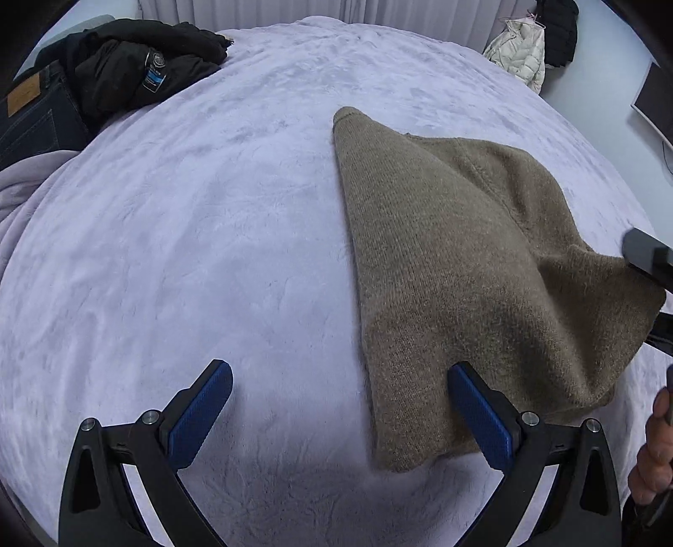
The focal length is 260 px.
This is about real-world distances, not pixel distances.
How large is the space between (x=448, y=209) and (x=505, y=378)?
0.320 feet

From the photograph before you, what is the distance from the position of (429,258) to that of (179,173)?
24.8 centimetres

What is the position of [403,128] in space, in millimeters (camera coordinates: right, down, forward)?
(80, -193, 266)

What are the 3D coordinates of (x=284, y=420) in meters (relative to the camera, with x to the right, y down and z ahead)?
(-0.028, 0.070, 0.122)

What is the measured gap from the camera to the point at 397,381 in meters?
0.110

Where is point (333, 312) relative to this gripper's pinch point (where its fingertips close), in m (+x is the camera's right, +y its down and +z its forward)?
(-0.003, -0.020, 0.024)

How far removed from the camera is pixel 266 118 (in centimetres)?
25.6

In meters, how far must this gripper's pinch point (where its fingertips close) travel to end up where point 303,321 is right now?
0.033

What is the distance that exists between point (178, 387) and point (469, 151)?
11.42 inches

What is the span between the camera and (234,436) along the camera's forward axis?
115 mm

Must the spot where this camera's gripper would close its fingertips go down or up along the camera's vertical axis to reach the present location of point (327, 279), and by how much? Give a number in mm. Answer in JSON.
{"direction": "up", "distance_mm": 40}

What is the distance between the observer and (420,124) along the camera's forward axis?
0.904 feet

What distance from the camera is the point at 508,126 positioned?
0.980 ft

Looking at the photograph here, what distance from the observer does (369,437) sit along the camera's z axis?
120 millimetres

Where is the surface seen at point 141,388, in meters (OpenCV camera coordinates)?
(-0.124, 0.064, 0.120)

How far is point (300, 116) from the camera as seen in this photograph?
10.19 inches

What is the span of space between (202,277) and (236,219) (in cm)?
5.4

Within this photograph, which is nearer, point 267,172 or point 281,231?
point 281,231

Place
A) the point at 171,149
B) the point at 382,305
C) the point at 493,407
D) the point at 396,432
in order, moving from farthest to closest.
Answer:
the point at 171,149 > the point at 382,305 > the point at 396,432 > the point at 493,407

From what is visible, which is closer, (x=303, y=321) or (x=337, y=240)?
(x=303, y=321)

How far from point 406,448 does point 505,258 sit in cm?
10.8

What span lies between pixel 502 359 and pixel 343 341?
8.7 cm

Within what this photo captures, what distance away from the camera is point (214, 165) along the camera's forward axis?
21.6 centimetres

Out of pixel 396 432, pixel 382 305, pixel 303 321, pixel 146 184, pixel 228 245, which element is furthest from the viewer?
pixel 146 184

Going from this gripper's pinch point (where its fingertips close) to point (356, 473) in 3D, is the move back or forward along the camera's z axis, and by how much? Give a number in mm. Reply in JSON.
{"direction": "back", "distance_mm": 21}

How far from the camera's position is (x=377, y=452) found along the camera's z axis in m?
0.116
